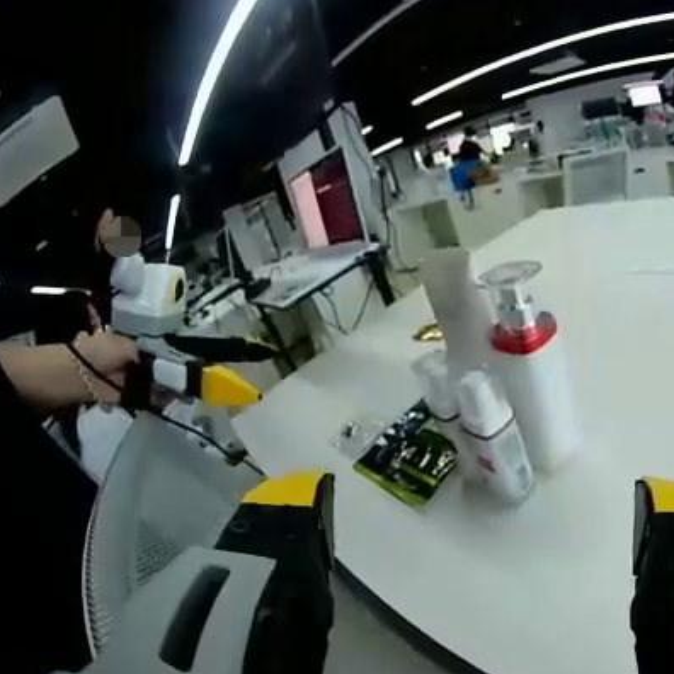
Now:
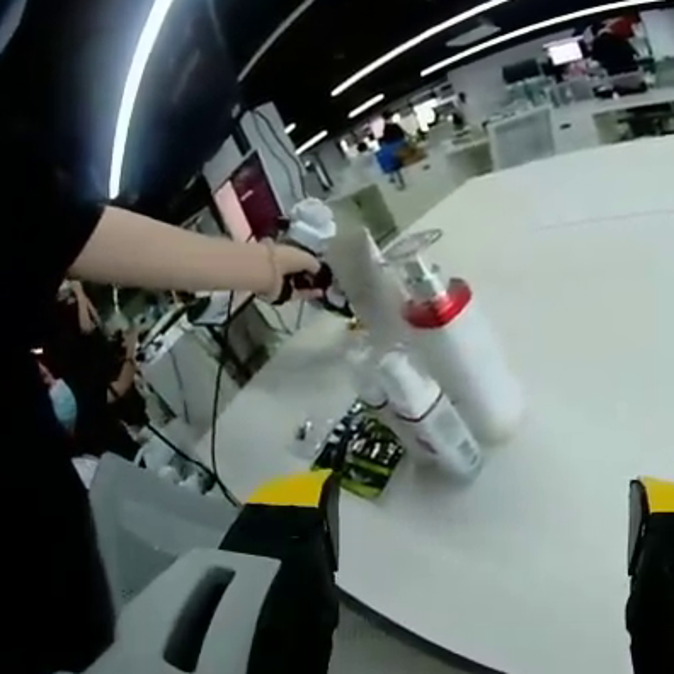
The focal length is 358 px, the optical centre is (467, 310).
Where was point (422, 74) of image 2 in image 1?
[503, 97]
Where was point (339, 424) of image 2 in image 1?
[389, 429]
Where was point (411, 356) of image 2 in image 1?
[492, 378]
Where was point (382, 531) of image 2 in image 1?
[421, 541]
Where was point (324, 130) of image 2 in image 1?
[399, 137]
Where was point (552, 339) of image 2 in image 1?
[612, 382]
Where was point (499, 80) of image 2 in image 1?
[578, 115]
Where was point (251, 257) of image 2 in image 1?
moved
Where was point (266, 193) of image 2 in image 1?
[345, 190]
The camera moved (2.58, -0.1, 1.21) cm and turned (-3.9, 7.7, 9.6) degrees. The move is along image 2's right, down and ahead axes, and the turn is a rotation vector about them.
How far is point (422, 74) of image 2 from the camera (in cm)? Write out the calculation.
Same point in image 1: (503, 97)
Lens distortion: too large to triangulate
Estimated depth ≈ 476.5 cm
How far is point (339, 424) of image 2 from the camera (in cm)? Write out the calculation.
Same point in image 1: (389, 429)
Lens distortion: too large to triangulate
Estimated depth ≈ 36.4 cm
